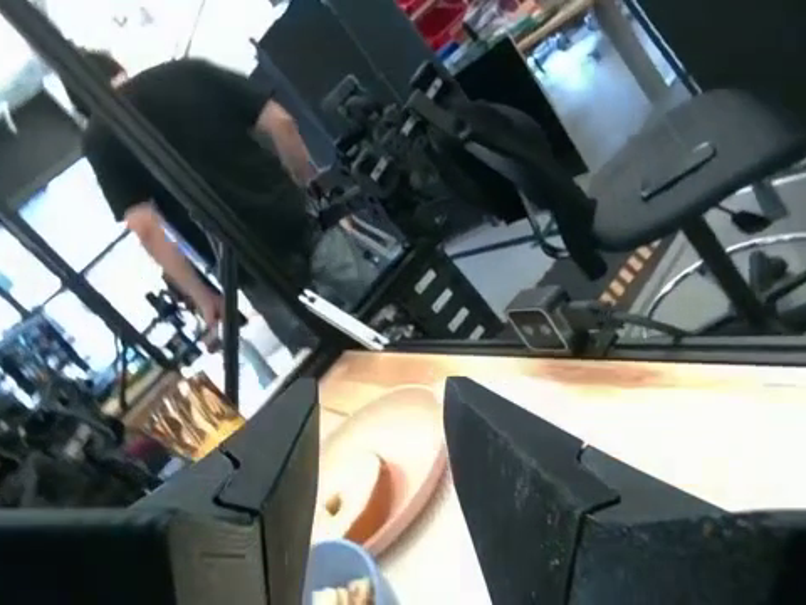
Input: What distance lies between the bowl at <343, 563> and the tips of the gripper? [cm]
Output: 26.8 cm
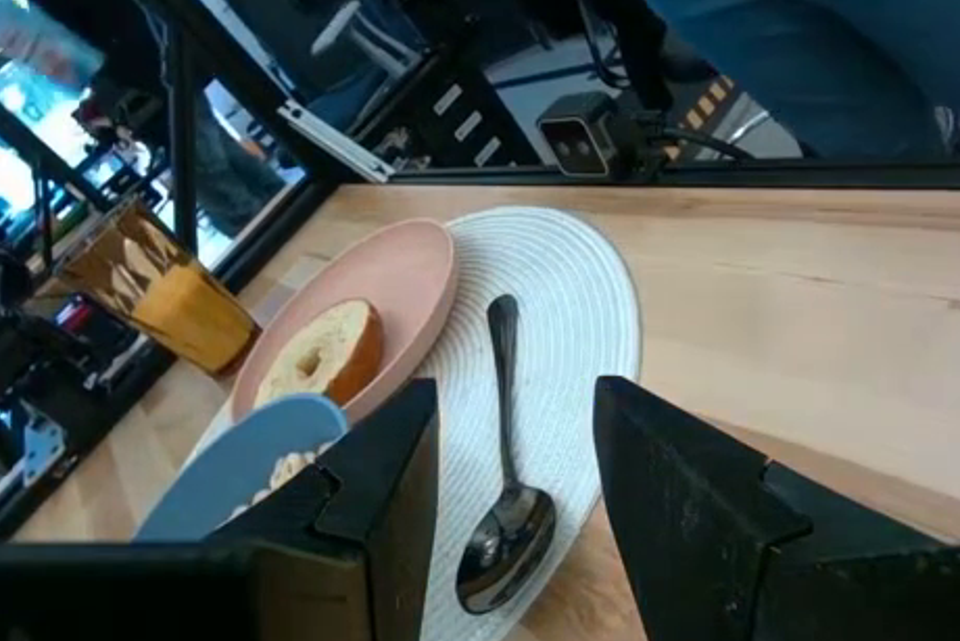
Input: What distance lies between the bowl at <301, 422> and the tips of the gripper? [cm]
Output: 24.3 cm
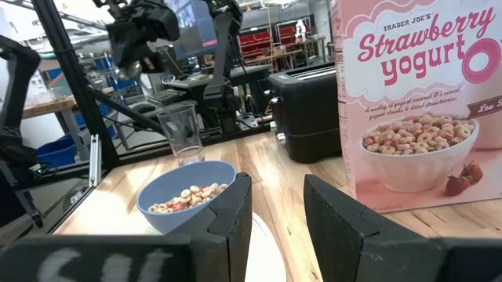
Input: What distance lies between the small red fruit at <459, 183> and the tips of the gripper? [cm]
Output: 31.1 cm
